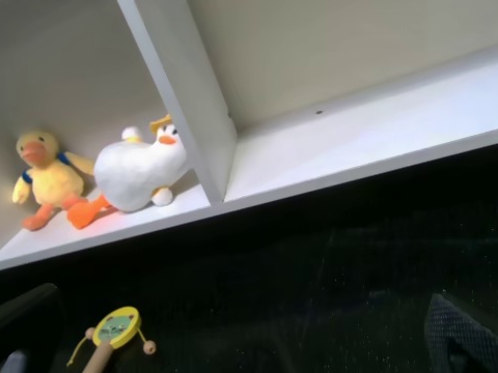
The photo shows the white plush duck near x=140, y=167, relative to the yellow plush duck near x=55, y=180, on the right.
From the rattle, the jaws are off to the right as seen in the photo.
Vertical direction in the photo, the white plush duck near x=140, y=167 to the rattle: down.
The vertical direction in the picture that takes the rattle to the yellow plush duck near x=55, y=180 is up.
